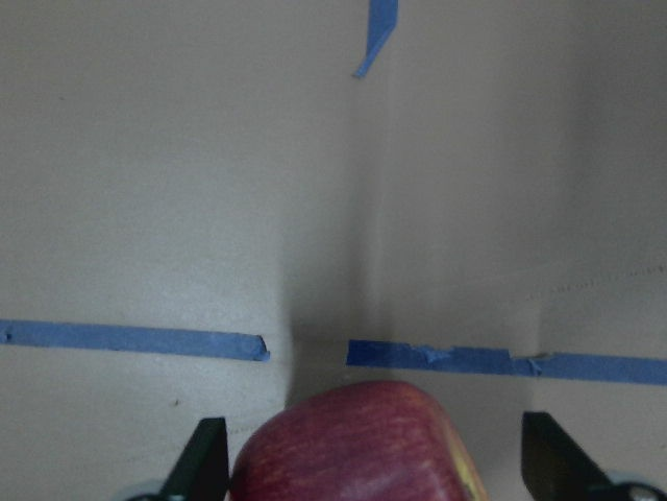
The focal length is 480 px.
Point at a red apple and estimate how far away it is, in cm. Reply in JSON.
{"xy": [378, 440], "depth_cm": 13.9}
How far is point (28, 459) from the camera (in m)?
0.195
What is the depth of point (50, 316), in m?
0.187
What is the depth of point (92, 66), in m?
0.175
